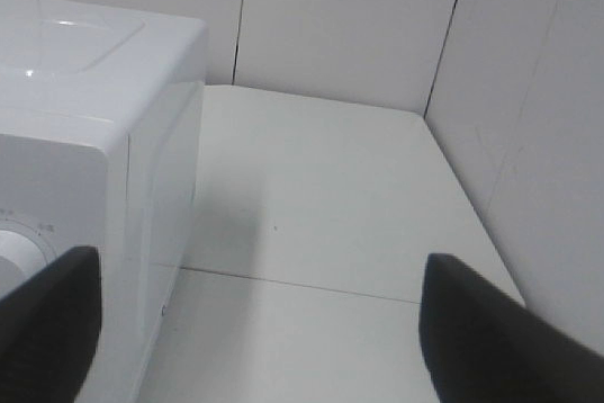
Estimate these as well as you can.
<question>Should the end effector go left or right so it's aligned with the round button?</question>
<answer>Left, no doubt.</answer>
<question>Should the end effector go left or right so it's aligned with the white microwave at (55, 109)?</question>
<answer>Left, no doubt.</answer>
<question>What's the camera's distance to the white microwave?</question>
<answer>About 261 millimeters.</answer>
